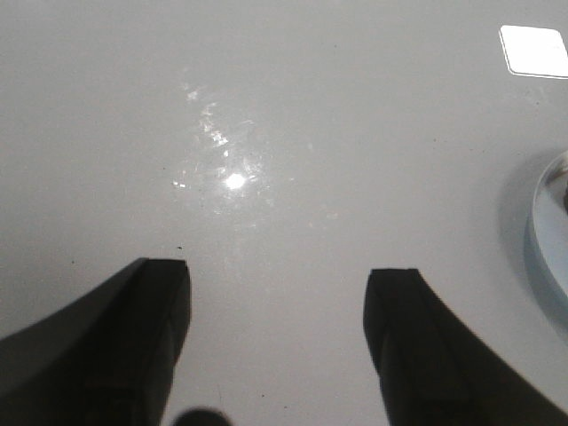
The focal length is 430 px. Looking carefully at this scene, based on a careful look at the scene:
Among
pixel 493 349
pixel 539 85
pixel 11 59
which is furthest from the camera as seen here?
pixel 539 85

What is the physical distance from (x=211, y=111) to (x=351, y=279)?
0.189m

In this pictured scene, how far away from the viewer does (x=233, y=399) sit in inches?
10.84

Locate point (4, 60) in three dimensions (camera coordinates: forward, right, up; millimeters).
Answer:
(397, -254, 120)

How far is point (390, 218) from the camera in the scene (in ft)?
1.131

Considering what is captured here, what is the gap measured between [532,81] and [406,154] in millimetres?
165

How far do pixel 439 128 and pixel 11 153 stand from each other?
361 mm

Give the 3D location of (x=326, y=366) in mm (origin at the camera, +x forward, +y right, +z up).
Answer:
(288, 27, -114)

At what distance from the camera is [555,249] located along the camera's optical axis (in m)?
0.335

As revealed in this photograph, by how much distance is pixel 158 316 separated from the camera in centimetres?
8.8

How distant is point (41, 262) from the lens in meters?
0.310

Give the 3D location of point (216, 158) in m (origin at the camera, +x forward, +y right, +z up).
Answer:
(0.361, -0.056, 0.029)

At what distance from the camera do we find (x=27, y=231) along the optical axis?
32.0cm

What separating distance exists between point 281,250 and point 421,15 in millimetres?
307

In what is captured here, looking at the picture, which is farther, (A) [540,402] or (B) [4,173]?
(B) [4,173]

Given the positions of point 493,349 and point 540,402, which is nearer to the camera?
point 540,402

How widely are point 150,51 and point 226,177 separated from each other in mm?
158

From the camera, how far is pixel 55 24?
423 mm

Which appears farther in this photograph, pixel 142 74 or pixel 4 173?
pixel 142 74

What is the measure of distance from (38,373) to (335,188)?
0.984 ft

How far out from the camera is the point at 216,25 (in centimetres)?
43.8

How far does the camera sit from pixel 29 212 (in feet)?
1.075

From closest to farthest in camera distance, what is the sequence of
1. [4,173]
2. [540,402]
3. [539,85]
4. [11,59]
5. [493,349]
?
[540,402]
[493,349]
[4,173]
[11,59]
[539,85]
